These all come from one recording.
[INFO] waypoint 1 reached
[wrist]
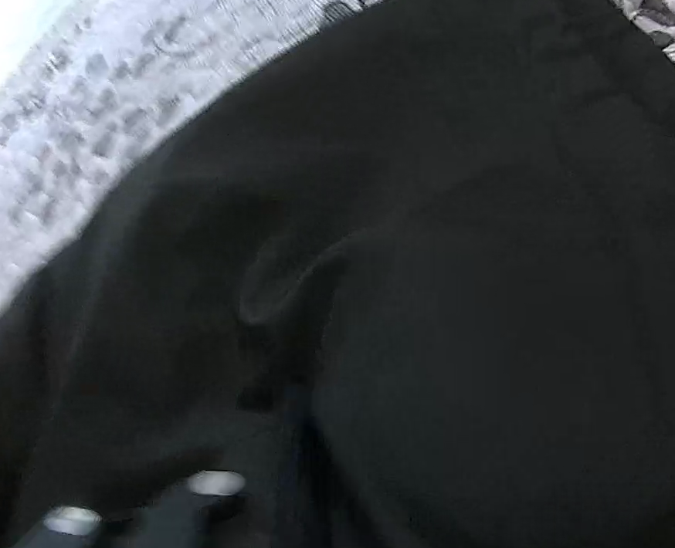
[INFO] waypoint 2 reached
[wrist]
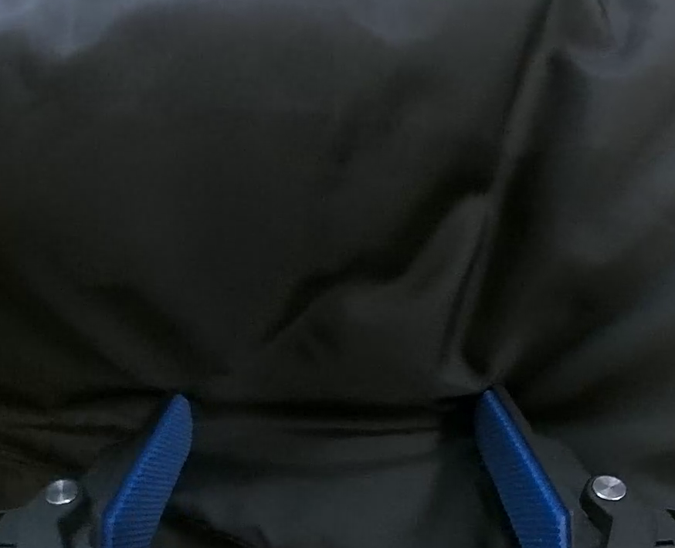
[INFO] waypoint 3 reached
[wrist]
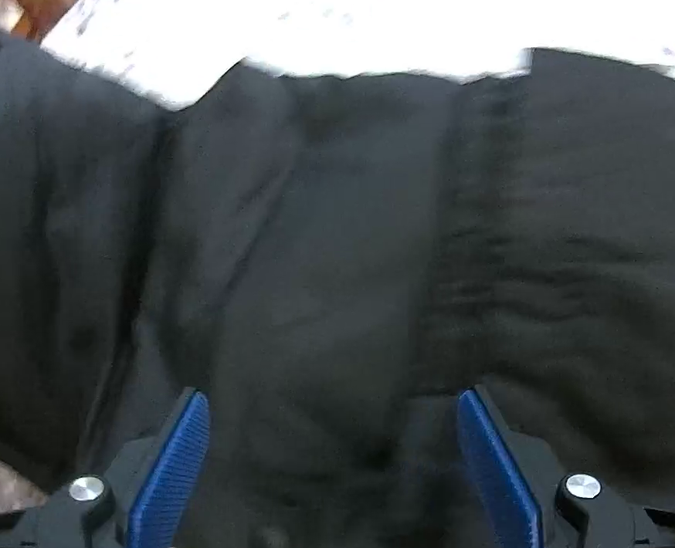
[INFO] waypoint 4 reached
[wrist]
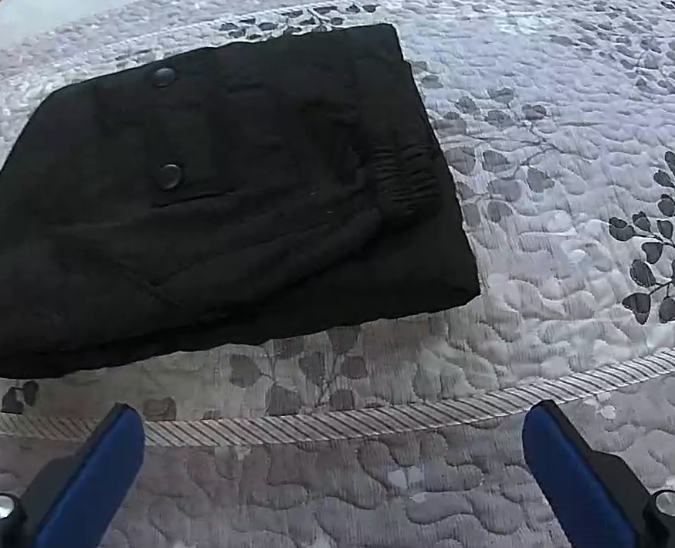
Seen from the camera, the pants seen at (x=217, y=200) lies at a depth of 240mm.
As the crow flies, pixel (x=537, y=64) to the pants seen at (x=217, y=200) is 307mm.
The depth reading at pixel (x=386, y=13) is 433mm.
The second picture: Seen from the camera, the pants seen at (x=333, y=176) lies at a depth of 93mm.
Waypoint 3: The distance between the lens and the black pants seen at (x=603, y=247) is 148mm.
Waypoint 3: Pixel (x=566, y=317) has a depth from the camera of 147mm.
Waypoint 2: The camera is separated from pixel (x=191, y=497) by 102mm.
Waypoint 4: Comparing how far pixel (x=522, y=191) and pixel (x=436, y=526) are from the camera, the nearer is pixel (x=436, y=526).
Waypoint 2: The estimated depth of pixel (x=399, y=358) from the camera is 100mm.
